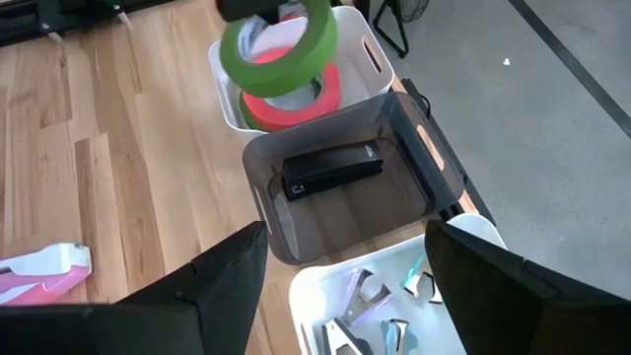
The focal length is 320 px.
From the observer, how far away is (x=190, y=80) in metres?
0.470

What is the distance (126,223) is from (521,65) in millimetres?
1820

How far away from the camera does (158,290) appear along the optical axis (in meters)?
0.061

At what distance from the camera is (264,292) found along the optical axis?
13.79 inches

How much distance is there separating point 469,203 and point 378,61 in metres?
0.199

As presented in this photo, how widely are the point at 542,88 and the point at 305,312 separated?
170.9 centimetres

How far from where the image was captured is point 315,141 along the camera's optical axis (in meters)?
0.381

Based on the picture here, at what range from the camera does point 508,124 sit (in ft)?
4.709

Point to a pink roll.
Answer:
(295,99)

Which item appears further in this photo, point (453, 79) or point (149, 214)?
point (453, 79)

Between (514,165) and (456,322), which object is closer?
(456,322)

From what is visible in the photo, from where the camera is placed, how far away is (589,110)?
1.457m

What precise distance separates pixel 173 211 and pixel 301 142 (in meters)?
0.180

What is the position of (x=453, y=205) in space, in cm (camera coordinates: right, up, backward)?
(13.4, -2.8, -32.4)

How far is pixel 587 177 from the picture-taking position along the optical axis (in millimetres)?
1324

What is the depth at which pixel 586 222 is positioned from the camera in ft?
4.092

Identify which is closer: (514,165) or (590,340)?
(590,340)

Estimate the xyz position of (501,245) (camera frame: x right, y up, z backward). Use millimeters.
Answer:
(164, -61, -288)
